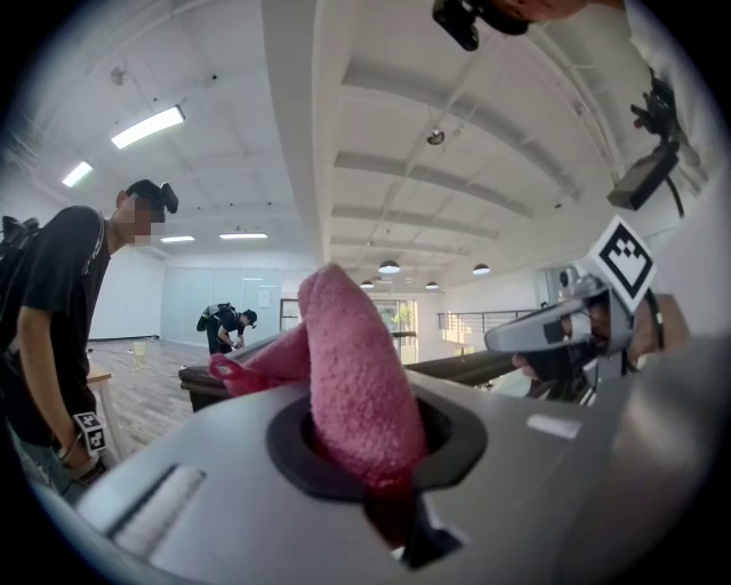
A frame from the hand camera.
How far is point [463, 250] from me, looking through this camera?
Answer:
That's 625.1 centimetres.
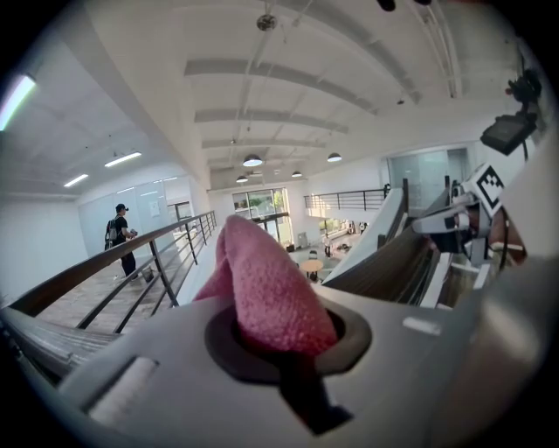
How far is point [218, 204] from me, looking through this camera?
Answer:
That's 668.1 centimetres.
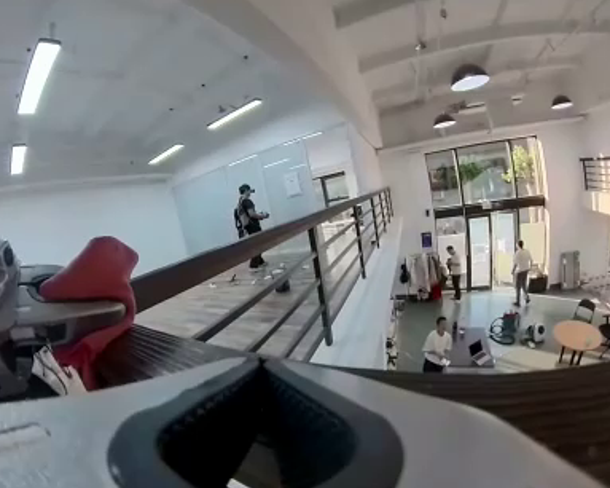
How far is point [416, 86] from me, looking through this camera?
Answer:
That's 472.8 centimetres.
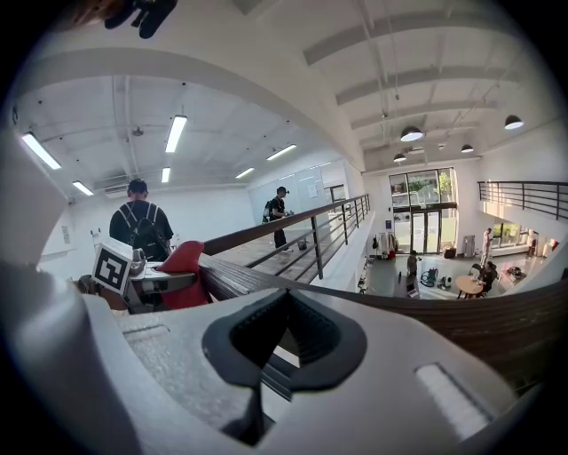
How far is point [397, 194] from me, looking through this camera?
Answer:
That's 543.5 centimetres.
